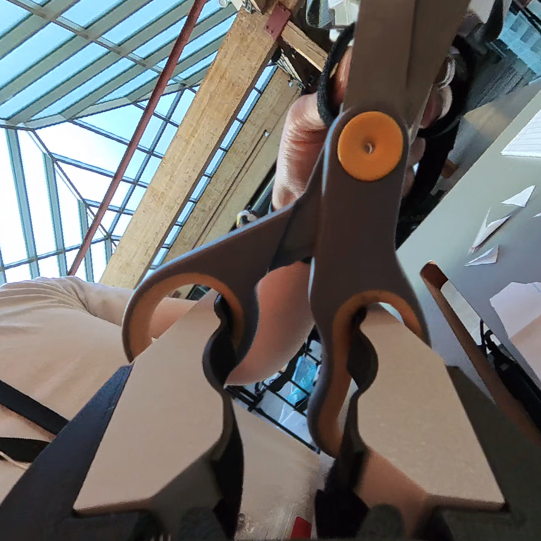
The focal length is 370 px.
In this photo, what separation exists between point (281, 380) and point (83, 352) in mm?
2311

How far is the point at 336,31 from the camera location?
199 mm

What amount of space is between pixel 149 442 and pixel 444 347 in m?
0.24

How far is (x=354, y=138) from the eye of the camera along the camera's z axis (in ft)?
0.34

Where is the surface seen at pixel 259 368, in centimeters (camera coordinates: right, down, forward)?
(-1.0, 10.1, 35.9)

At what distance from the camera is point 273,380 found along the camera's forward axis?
255.3 cm

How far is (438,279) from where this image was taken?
0.40 meters

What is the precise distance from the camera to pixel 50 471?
67mm

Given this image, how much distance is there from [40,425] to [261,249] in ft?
0.89

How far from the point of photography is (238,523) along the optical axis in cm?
25.1

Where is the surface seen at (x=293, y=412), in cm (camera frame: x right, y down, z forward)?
(20.7, 125.0, 303.5)

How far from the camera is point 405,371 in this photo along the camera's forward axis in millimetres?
85

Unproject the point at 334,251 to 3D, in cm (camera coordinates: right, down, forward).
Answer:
(1.9, -0.5, 11.0)

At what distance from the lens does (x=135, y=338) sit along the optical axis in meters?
0.12

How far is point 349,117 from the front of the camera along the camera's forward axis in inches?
4.12
